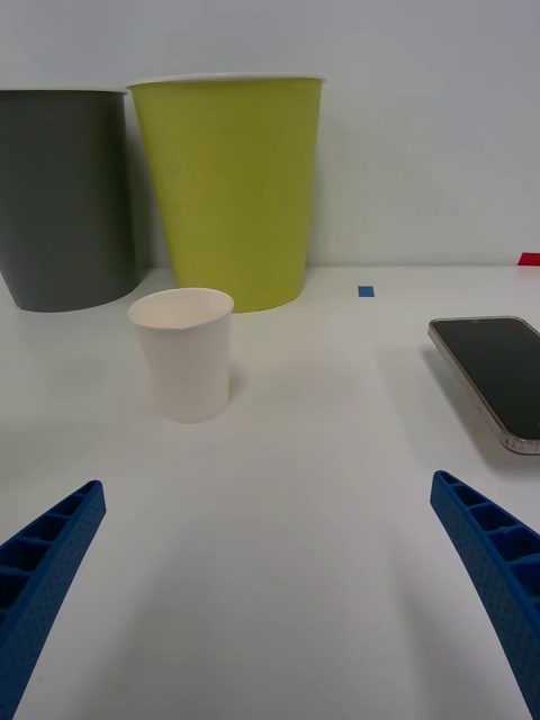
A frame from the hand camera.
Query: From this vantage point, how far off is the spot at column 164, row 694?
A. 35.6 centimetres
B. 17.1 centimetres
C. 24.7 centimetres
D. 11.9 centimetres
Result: B
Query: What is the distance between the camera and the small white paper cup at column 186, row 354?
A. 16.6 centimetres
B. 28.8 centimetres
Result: B
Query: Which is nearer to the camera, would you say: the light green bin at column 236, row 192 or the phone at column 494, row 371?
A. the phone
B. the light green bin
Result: A
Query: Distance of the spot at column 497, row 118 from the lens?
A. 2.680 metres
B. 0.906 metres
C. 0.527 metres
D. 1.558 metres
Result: C
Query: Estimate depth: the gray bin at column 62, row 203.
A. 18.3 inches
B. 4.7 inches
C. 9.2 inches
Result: A
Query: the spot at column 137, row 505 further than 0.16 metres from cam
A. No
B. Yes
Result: B
